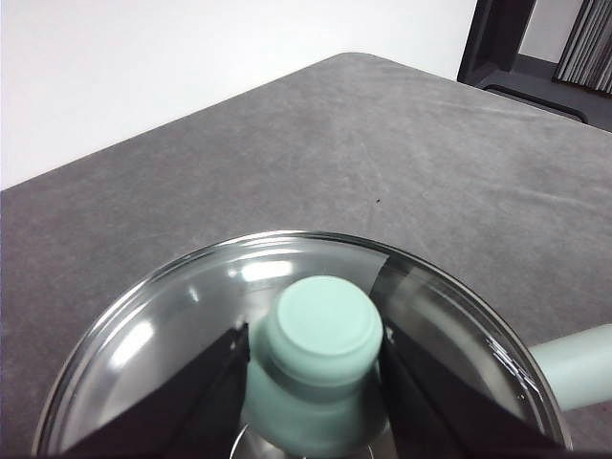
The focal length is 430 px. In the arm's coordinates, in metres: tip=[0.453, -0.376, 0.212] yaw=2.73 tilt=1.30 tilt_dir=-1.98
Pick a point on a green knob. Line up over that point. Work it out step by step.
Green knob: at (324, 330)
Where the gripper would land: (316, 334)
Gap right in the image ≈ 0.002 m
Gap up in the image ≈ -0.009 m
Image right, in the arm's axes = (cos(yaw), sin(yaw)) = (cos(2.73), sin(2.73)) = (-0.916, 0.400)
Image up, in the arm's axes = (-sin(yaw), cos(yaw)) = (-0.400, -0.916)
Move = gap right * image right + gap up * image up = 0.002 * (-0.916, 0.400) + (-0.009) * (-0.400, -0.916) = (0.002, 0.009) m
Goal = tip + move = (0.453, -0.376) + (0.002, 0.009) = (0.455, -0.367) m
Distance to move = sqrt(0.002^2 + 0.009^2) = 0.009 m
Lined up to begin with (within 0.02 m)? 0.009 < 0.02, so yes
